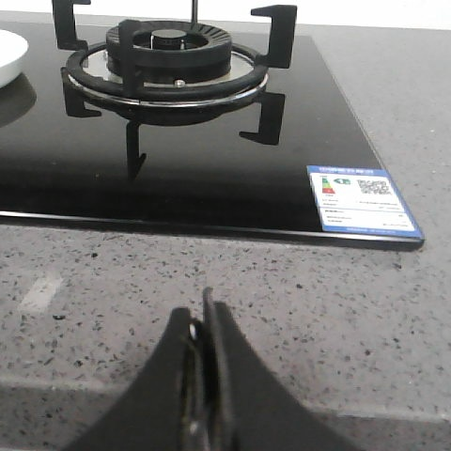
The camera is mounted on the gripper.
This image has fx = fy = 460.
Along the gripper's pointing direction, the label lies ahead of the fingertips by 137 mm.
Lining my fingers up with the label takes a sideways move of 85 mm to the right.
